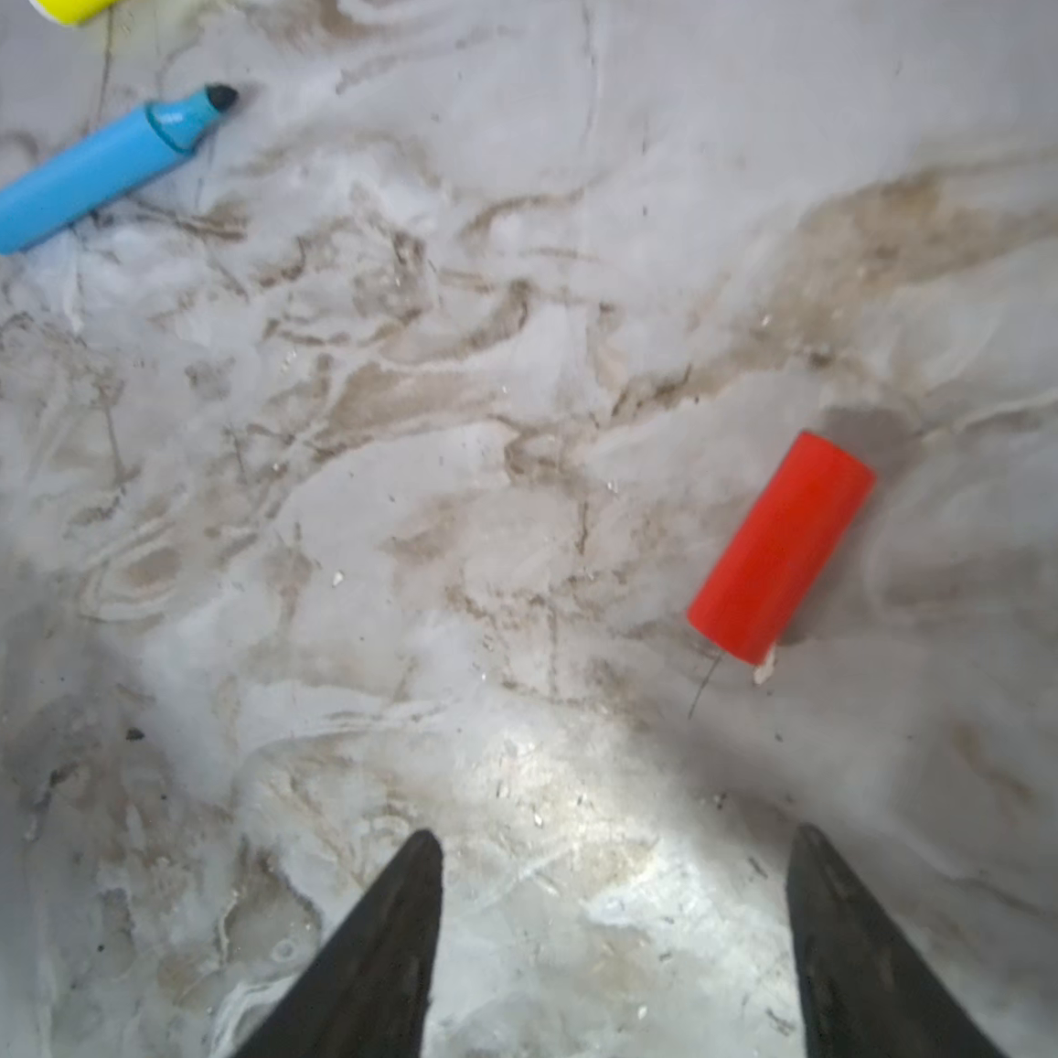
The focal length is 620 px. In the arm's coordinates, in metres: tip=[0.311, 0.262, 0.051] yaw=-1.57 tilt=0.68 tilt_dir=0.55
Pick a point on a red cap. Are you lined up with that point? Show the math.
Red cap: at (781, 545)
Where the gripper would land if lowered vertically: (671, 790)
Gap right in the picture ~ 0.024 m
Gap up in the picture ~ 0.045 m
Picture right, in the arm's axes = (cos(yaw), sin(yaw)) = (cos(-1.57), sin(-1.57)) = (0.001, -1.000)
Picture up, in the arm's axes = (-sin(yaw), cos(yaw)) = (1.000, 0.001)
Move = gap right * picture right + gap up * picture up = 0.024 * (0.001, -1.000) + 0.045 * (1.000, 0.001) = (0.045, -0.024) m
New position = tip + move = (0.311, 0.262) + (0.045, -0.024) = (0.356, 0.238) m
Length of the move = sqrt(0.045**2 + (-0.024)**2) = 0.051 m
Lined up (within 0.02 m)? 0.051 >= 0.02, so no
